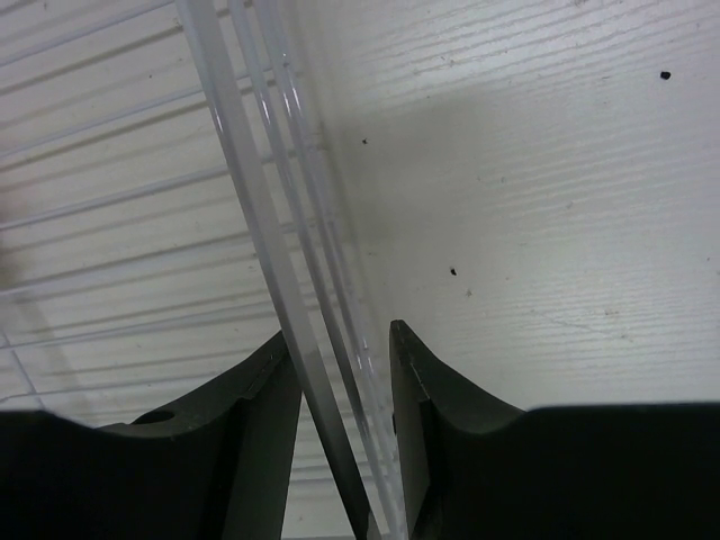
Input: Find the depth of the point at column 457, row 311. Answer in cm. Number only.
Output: 20.2
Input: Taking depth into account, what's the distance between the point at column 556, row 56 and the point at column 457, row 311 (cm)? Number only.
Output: 10.8
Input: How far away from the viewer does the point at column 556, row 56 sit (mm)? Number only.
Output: 160
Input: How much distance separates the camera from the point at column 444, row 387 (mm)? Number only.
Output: 88
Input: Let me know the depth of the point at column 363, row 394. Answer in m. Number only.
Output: 0.227
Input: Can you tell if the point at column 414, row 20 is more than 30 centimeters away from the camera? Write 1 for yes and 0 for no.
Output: 0
